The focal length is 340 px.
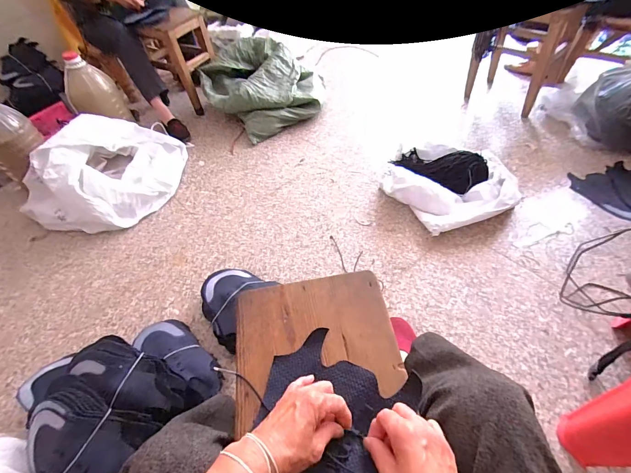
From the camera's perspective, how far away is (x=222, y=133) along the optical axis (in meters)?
1.595

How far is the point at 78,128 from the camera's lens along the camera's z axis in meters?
1.272

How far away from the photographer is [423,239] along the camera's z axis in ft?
3.602

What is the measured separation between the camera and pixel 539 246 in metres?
1.043

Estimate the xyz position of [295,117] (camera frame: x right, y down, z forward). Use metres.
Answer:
(-0.092, -0.551, 1.564)

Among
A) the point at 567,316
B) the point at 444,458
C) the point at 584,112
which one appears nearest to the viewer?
the point at 444,458

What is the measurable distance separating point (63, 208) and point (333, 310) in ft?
3.581

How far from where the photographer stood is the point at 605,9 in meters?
1.360

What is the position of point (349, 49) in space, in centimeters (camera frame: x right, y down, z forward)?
(20.7, -113.8, 205.9)

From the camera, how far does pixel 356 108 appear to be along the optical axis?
5.370ft

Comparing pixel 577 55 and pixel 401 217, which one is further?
pixel 577 55

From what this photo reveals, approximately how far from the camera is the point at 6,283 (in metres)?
1.086

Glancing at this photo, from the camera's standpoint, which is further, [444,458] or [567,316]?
[567,316]

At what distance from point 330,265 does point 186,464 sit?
2.452 feet

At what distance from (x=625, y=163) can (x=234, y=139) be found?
1.552 meters

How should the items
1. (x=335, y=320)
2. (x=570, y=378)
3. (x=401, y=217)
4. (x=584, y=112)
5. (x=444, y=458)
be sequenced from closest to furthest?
(x=444, y=458) → (x=335, y=320) → (x=570, y=378) → (x=401, y=217) → (x=584, y=112)

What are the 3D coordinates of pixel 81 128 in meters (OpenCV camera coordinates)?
(-0.883, -0.408, 1.281)

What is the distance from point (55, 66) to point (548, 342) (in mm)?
2343

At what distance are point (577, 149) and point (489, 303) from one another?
33.19 inches

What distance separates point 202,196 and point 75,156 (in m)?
0.457

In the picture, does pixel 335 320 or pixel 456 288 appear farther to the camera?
pixel 456 288

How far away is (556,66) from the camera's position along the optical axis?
1.418 meters

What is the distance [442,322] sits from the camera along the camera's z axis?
92.1cm
